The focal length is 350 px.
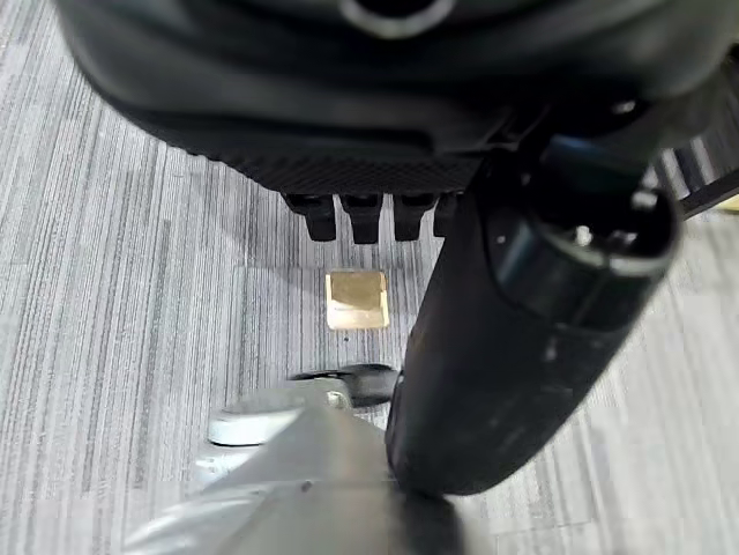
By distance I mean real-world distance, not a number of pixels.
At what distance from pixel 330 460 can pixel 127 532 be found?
59.1 cm

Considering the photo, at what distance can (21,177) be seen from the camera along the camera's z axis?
0.620m

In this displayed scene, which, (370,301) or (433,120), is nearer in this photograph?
(433,120)

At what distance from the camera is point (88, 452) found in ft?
1.754

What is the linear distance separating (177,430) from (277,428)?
0.439 meters

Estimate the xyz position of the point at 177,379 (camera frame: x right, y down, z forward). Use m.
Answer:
(-0.345, 0.144, 0.581)

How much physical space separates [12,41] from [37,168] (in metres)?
0.327

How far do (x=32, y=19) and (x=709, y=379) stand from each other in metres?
1.637

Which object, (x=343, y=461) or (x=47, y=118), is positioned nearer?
(x=343, y=461)

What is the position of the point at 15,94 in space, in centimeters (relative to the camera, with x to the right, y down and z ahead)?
(-71.7, -38.3, 65.9)

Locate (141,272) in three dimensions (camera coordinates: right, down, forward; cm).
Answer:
(-42.8, -3.5, 61.5)

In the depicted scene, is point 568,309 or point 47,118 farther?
point 47,118

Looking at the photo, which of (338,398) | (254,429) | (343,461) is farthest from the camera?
(338,398)

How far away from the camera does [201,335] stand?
1.983 ft

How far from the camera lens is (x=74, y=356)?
56.4cm

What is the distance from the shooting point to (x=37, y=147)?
0.639m

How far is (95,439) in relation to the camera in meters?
0.541

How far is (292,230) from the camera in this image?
683 millimetres

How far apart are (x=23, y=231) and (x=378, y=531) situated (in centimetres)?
81.6

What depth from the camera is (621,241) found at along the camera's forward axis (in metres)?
0.050

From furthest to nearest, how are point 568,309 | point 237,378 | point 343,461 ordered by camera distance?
point 237,378 > point 343,461 > point 568,309

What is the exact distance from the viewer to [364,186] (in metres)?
0.084

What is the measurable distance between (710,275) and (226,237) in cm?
109.2
